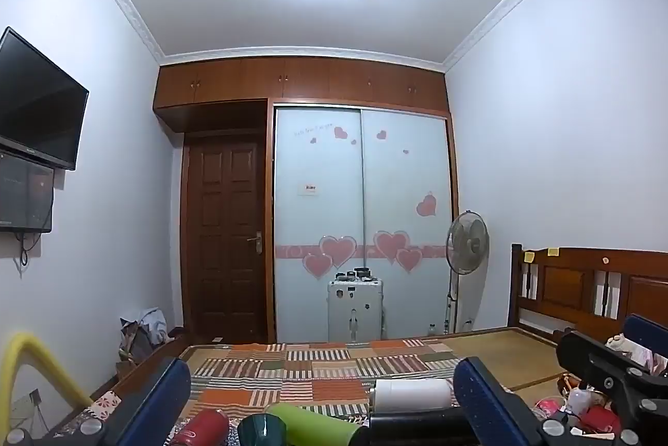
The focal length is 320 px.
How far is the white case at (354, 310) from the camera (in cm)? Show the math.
Actual size ≈ 36.0 cm
Edge pixels: (328, 310), (382, 310)
Size in pixels = 382 - 328 = 54 px
Distance = focal length · actual size / size in pixels = 320 · 36.0 / 54 = 213.3 cm
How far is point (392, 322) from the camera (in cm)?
248.4
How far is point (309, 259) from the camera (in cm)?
242.1
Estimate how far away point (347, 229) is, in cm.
243.1
